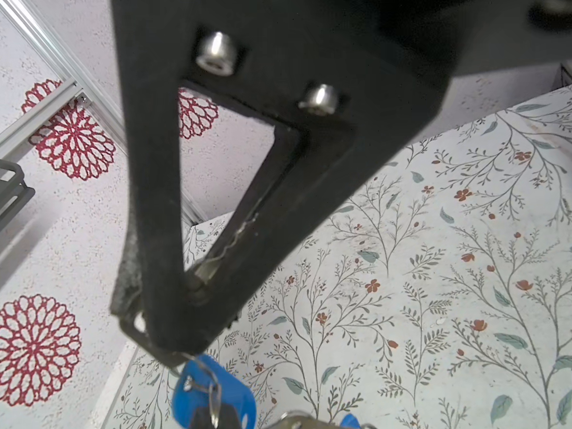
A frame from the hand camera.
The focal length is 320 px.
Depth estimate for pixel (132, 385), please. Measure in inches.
20.7
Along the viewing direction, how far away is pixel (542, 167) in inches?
18.2
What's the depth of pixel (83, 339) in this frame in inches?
21.3
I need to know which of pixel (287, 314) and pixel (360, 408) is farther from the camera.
pixel (287, 314)
